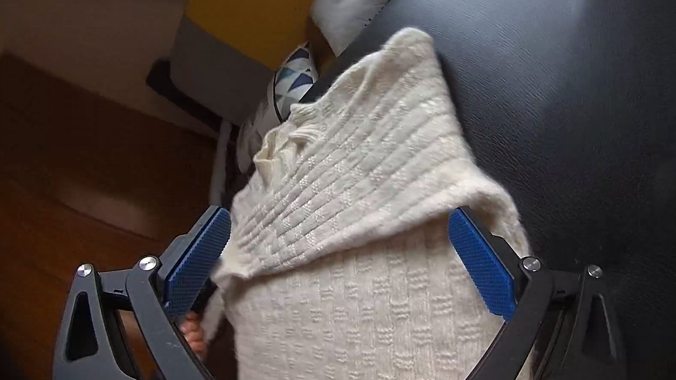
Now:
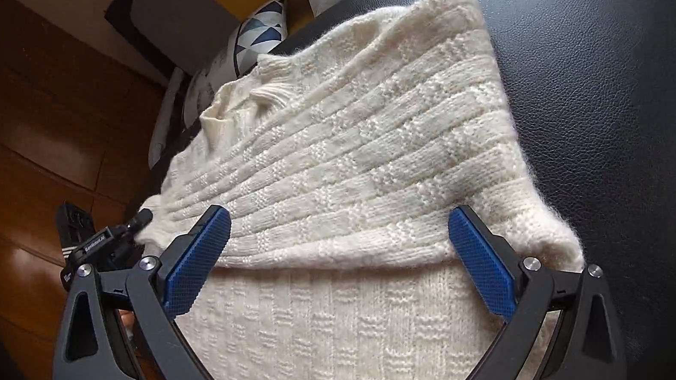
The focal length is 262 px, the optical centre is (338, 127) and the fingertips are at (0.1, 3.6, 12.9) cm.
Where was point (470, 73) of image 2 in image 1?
[421, 94]
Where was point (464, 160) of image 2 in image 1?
[419, 152]
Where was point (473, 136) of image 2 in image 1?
[424, 135]
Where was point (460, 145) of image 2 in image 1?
[416, 143]
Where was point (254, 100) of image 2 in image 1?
[293, 141]
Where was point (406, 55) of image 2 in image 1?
[382, 90]
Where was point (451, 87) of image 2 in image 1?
[409, 106]
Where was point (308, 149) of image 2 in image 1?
[333, 168]
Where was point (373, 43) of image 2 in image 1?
[362, 86]
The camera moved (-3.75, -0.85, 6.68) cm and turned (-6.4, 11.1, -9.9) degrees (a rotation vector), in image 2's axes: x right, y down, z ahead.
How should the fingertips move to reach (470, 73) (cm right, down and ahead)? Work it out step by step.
In image 1: (421, 94)
Lens distortion: too large to triangulate
Estimated depth ≈ 12.3 cm
Right of the camera ≈ 6.9 cm
Down from the camera ≈ -2.8 cm
Offset = (right, down, depth) - fingertips = (6.9, -2.8, 12.3) - (0.1, 3.6, 12.9) = (6.8, -6.4, -0.6) cm
Between the fingers? no
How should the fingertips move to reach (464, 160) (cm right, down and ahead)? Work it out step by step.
In image 1: (419, 152)
Lens distortion: too large to triangulate
Estimated depth ≈ 11.1 cm
Right of the camera ≈ 5.9 cm
Down from the camera ≈ 1.5 cm
Offset = (right, down, depth) - fingertips = (5.9, 1.5, 11.1) - (0.1, 3.6, 12.9) = (5.8, -2.1, -1.8) cm
Between the fingers? no
